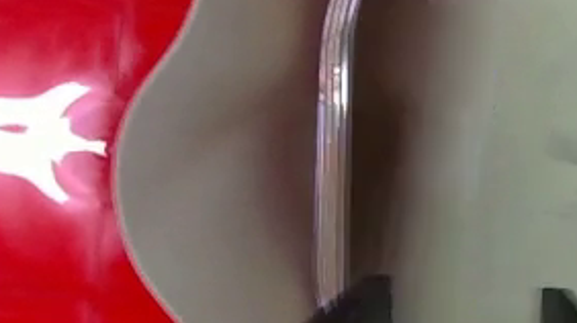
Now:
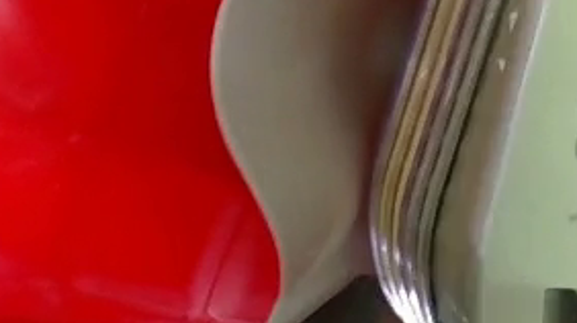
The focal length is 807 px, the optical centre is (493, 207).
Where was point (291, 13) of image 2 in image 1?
[174, 159]
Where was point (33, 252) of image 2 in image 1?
out of view
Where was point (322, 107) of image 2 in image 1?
[230, 231]
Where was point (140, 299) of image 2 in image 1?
out of view
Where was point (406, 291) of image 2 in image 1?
out of view
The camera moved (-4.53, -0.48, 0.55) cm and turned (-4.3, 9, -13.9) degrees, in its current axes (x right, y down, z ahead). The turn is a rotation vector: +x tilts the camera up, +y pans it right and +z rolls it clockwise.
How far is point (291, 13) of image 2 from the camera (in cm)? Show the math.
In image 1: (174, 159)
Lens distortion: small
Corrected for the turn = (174, 159) rotated by (4.3, -9, 13.9) degrees = (44, -7)
Parallax in x = 44 − 291 = -247 px
Pixels from centre = 44 − 493 = -449 px
Depth = (focal length × move right − pixels from centre × move ahead) / parallax = (807 × (-4.53) − (-449) × 0.55) / (-247) = (-3655.71 − (-246.95)) / (-247) = -3408.76 / (-247) = 13.8 cm
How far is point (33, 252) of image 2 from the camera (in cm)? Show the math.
In image 1: out of view, so can't triangulate
Depth by eye ≈ 19.1 cm
